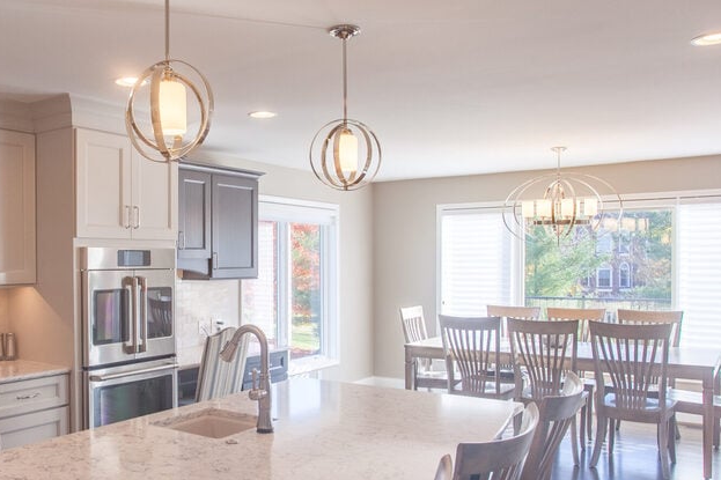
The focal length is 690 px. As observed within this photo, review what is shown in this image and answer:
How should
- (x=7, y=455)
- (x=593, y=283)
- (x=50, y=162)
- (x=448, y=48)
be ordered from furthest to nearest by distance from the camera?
1. (x=593, y=283)
2. (x=50, y=162)
3. (x=448, y=48)
4. (x=7, y=455)

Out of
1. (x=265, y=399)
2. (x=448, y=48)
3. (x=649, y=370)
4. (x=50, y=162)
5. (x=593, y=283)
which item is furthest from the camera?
(x=593, y=283)

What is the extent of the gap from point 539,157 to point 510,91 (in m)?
2.58

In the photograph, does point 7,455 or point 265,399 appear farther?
point 265,399

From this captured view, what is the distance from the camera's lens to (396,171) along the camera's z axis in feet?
23.3

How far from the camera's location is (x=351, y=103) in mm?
4069

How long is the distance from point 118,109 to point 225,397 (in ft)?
6.44

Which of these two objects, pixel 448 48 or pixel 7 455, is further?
pixel 448 48

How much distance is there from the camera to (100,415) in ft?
11.9

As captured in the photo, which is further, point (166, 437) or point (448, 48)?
point (448, 48)

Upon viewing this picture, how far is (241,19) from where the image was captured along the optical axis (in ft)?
8.56

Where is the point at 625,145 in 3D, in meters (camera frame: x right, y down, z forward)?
(2.02, -0.72, 5.81)

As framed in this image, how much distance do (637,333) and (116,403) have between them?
333cm

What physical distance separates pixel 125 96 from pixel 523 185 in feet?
14.9

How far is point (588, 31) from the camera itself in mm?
2954

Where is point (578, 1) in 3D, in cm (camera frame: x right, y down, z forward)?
(74, -83, 261)

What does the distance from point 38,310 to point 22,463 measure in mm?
2092

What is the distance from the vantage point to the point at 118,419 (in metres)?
3.77

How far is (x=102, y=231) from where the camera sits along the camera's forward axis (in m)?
3.77

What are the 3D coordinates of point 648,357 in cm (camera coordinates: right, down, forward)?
(190, 81, 495)

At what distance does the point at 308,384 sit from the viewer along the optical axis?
3.21m

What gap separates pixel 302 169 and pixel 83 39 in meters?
4.08

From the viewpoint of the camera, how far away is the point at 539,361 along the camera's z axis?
4.94 metres
